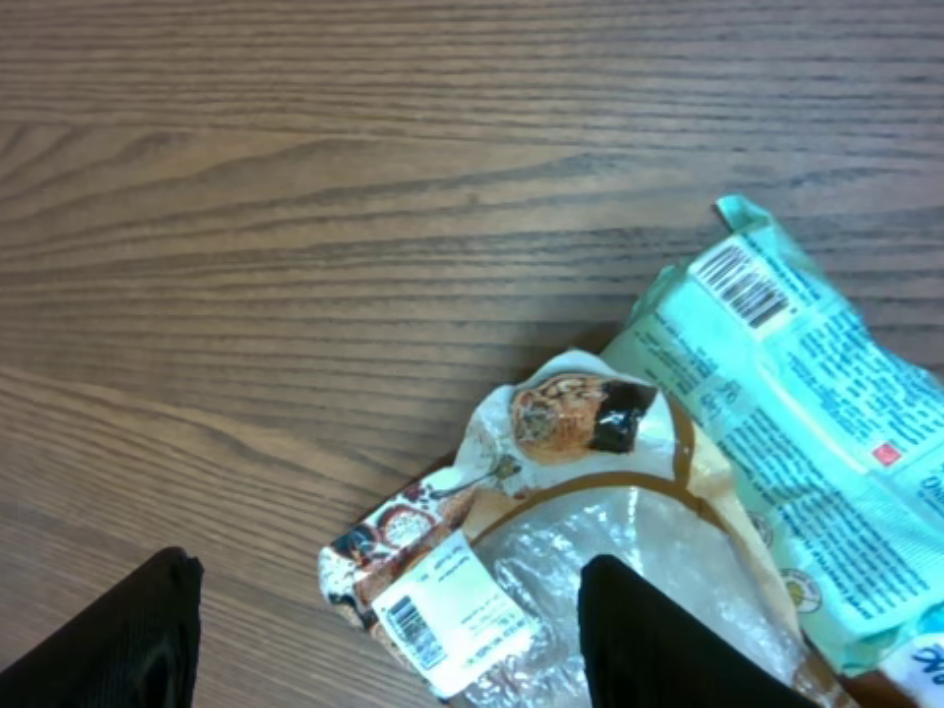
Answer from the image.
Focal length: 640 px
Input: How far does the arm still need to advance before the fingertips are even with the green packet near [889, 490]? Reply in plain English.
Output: About 6.5 centimetres along the axis.
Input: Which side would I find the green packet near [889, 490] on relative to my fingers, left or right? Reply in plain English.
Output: The green packet near [889, 490]? right.
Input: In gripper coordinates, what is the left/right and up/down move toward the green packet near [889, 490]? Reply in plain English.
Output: You'd move 12.7 centimetres to the right and 3.1 centimetres down.
